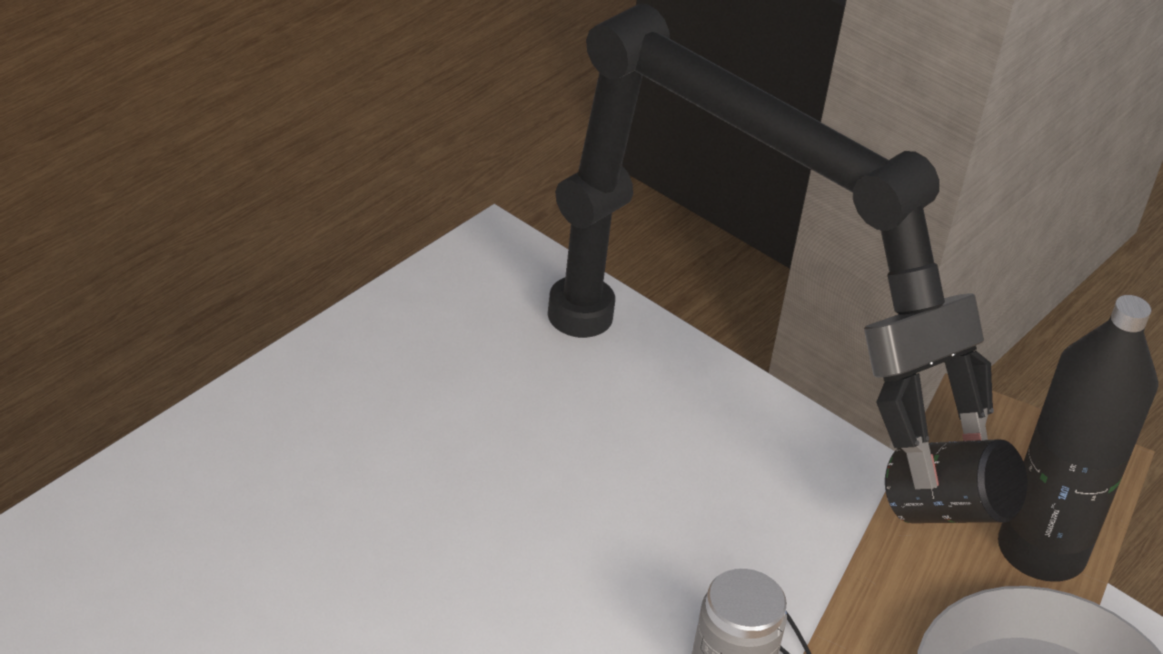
dist the can seen at (963, 484) to the bottle seen at (1082, 445)? Give it in feet. Tell me briefly. It comes to 0.4 feet.
quick q: the can seen at (963, 484) under 8.1 feet from the cam? True or false? true
Can you tell how far the spot at pixel (1113, 398) is from the camera? Give it in feet. Tell me briefly. Close to 5.3 feet.
Which of the spot at pixel (785, 286) and the jar seen at (741, 615) is at the front, depth-wise? Tell me briefly. The jar seen at (741, 615) is the nearer one.
